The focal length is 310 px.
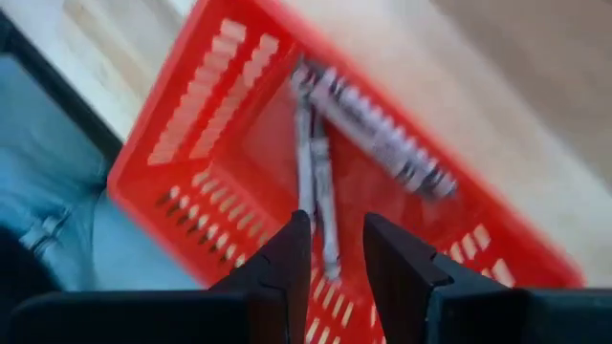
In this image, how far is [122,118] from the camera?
20.0 cm

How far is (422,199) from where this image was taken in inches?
5.98

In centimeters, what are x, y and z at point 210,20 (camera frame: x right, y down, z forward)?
(-3.5, -5.2, 10.6)

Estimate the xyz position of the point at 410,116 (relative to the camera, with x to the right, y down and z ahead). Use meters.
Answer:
(0.046, -0.026, 0.144)

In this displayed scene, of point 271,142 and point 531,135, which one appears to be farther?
point 271,142

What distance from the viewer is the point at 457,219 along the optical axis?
0.151 m

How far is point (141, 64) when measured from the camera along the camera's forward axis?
7.25 inches

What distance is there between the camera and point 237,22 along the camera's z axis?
0.374 ft

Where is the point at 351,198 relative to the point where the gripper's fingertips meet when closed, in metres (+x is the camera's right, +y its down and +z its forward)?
(0.010, -0.004, 0.056)

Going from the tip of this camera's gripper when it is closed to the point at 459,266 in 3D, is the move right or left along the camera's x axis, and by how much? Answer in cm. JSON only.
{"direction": "right", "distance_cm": 2.2}

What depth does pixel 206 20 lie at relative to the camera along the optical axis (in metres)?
0.104

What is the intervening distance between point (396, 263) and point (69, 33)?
23.8 cm

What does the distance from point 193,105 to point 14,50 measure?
0.180 metres

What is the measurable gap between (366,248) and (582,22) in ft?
0.390

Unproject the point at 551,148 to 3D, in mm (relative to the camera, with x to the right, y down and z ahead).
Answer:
(102, -10, 131)

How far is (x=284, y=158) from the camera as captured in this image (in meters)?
0.171

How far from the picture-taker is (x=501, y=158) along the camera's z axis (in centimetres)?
13.8

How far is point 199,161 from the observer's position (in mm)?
173

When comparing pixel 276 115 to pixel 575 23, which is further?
pixel 276 115

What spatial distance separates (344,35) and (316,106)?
0.035 m

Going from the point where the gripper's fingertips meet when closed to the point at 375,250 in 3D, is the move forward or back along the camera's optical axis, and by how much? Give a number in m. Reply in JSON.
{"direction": "back", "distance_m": 0.019}

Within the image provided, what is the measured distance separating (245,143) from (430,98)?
0.100m

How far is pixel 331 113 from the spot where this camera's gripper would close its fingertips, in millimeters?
54

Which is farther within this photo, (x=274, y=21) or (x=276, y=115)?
(x=276, y=115)

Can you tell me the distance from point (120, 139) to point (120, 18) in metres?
0.075
